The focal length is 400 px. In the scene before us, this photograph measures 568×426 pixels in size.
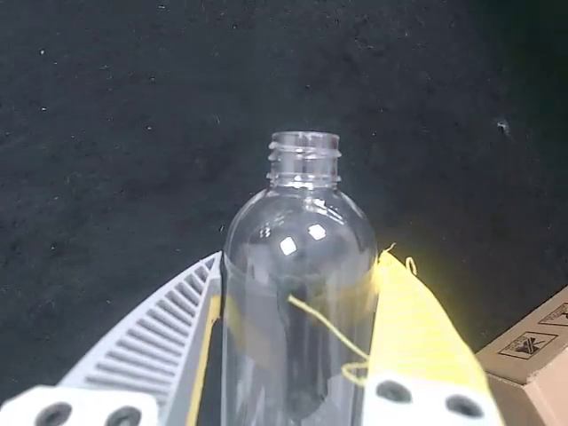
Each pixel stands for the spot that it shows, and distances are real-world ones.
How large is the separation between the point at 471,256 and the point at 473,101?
103mm

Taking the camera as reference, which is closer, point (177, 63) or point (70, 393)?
point (70, 393)

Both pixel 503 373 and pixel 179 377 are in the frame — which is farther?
pixel 503 373

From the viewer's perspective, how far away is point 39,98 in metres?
0.242

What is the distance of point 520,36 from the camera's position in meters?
0.283

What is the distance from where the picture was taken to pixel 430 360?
8.6 centimetres

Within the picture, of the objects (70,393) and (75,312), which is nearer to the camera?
(70,393)

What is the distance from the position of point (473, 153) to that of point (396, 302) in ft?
0.627

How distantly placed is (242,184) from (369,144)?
84mm

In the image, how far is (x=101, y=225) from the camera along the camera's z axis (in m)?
0.229

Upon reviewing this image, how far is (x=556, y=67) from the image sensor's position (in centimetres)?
28.1

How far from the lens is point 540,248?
249 millimetres

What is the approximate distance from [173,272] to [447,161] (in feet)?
0.596

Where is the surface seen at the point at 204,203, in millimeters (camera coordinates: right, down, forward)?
(-41, -2, 237)

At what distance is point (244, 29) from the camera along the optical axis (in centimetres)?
26.4

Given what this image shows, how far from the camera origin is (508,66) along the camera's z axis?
277mm

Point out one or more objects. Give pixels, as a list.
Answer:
- uncapped bottle (303, 160)

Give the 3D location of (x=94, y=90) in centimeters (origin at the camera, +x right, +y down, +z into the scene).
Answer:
(-10.9, -7.2, 24.7)
